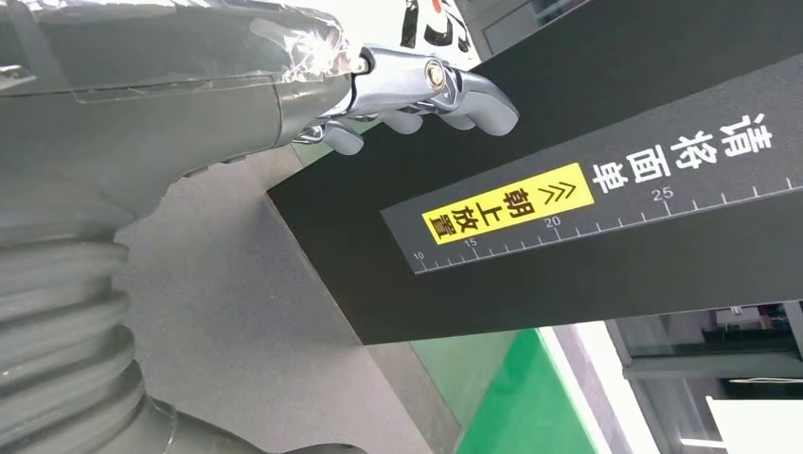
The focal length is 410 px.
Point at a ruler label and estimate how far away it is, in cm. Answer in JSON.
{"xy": [704, 155], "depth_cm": 14.0}
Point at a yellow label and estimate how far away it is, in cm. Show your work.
Position in the image: (553, 193)
Edge pixels: (501, 187), (513, 224)
Size in the image = √((513 − 501)² + (224 − 187)²) = 39 px
Physical size ≈ 1.8 cm
Depth = focal length × physical size / size in the image = 410 × 1.8 / 39 = 18.9 cm
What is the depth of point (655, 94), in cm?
13.9
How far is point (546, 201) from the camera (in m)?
0.18
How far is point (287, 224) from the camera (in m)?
0.28
